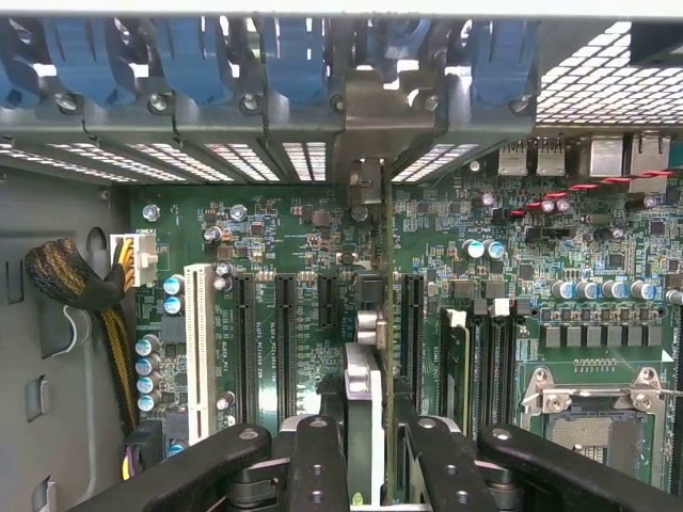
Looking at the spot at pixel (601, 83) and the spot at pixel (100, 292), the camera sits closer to the spot at pixel (601, 83).
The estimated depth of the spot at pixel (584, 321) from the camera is 21.2 cm.
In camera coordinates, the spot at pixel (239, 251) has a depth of 20.4 cm.
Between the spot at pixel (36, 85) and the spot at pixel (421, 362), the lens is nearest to the spot at pixel (36, 85).
